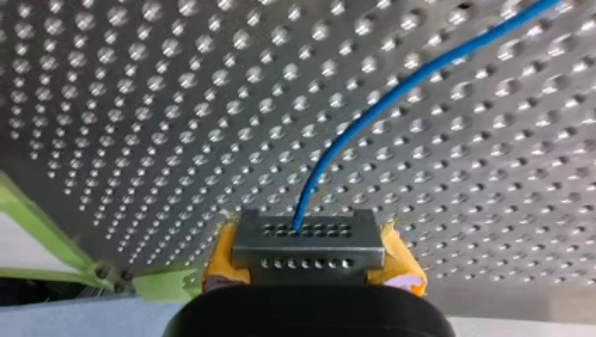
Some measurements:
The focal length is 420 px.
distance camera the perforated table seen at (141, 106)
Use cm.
25.3 centimeters
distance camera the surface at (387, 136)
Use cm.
23.5 centimeters
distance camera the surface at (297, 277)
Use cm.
11.6 centimeters
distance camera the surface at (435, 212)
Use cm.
27.5 centimeters
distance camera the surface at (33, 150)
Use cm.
30.6 centimeters
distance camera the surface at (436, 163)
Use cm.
24.3 centimeters
